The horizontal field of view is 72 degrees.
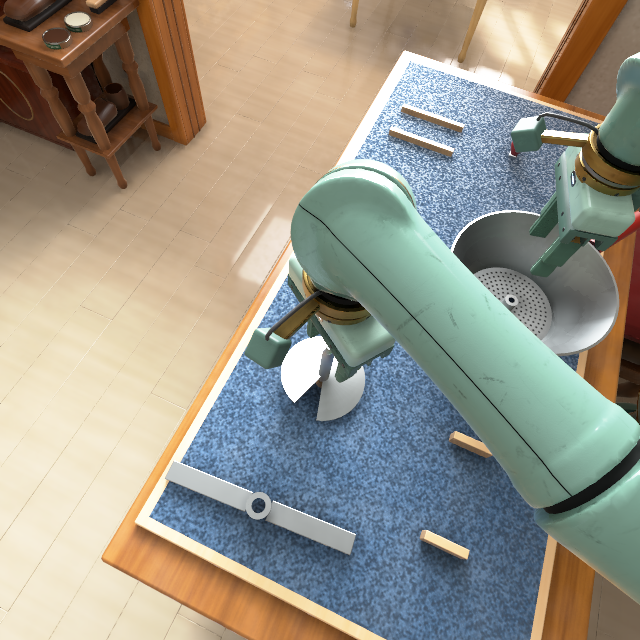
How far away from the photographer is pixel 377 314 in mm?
267

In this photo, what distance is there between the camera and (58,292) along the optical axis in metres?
1.651

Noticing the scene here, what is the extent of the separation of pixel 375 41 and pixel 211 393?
2.615 metres

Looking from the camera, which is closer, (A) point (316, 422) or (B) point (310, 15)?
(A) point (316, 422)

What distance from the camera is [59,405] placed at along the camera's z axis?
1.462 meters

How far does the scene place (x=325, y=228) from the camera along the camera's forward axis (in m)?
0.269

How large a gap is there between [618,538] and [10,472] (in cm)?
164.3

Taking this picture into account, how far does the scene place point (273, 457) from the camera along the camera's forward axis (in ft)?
1.729

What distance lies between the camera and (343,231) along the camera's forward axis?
26.1cm

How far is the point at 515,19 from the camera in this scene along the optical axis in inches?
106.31

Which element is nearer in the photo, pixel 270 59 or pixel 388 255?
pixel 388 255

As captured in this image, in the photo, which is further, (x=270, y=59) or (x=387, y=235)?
(x=270, y=59)

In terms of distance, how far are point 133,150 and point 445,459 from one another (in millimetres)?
2013

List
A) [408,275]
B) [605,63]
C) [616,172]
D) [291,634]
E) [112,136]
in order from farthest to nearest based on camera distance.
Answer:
[112,136]
[605,63]
[291,634]
[616,172]
[408,275]

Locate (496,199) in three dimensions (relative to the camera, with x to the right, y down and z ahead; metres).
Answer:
(0.299, -0.204, 0.740)

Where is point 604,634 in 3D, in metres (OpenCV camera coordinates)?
(0.826, 0.913, 1.270)

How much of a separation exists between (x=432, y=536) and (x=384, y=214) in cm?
38.5

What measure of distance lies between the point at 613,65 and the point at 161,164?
66.85 inches

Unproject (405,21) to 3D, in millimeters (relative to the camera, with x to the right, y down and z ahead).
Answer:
(511, -1783, 2613)

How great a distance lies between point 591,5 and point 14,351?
1.971 meters

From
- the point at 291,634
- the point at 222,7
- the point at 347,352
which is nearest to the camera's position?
the point at 347,352

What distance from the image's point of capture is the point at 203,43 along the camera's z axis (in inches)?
94.10

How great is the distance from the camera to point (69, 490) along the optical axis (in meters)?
1.348
